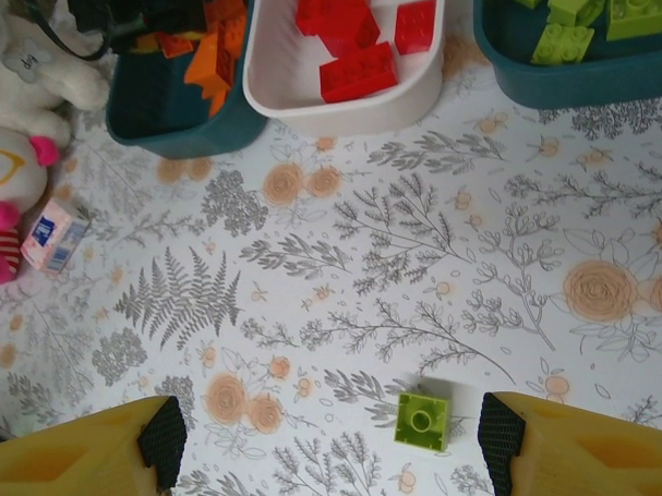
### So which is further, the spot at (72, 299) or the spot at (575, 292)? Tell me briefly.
The spot at (72, 299) is farther.

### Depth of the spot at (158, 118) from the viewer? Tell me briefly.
470 mm from the camera.

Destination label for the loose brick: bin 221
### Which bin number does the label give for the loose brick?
Bin 221.

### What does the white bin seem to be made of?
It seems to be made of plastic.

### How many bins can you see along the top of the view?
There are three bins.

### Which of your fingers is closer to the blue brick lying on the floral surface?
That brick is green, not blue.

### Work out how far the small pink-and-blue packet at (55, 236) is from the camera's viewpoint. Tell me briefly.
About 467 mm from the camera.

